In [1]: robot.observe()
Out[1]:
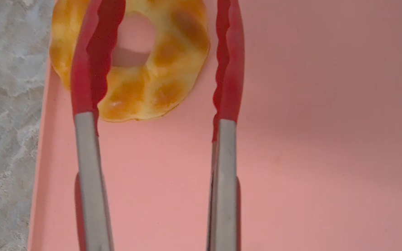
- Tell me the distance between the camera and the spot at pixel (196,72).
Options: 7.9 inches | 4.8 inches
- 7.9 inches
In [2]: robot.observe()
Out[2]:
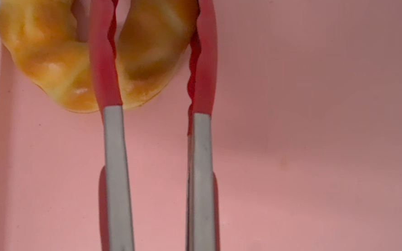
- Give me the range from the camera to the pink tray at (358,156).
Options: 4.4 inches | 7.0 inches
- 7.0 inches
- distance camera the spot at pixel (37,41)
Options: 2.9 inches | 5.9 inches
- 5.9 inches
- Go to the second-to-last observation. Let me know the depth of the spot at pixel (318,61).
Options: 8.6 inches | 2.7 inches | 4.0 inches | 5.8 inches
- 8.6 inches
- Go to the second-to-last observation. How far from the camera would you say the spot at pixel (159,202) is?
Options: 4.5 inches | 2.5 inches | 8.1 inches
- 8.1 inches
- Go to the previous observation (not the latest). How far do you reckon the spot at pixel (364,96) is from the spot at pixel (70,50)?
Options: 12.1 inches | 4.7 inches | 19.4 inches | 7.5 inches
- 7.5 inches
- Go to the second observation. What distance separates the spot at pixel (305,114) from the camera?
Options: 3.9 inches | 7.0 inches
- 7.0 inches
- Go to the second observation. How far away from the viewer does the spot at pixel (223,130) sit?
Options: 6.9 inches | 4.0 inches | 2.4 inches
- 6.9 inches
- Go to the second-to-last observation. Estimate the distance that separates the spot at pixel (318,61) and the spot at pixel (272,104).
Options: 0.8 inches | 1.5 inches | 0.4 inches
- 1.5 inches
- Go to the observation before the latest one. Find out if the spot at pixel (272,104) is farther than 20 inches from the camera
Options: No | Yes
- No
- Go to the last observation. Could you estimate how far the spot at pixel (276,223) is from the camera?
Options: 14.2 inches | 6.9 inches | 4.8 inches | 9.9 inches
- 6.9 inches
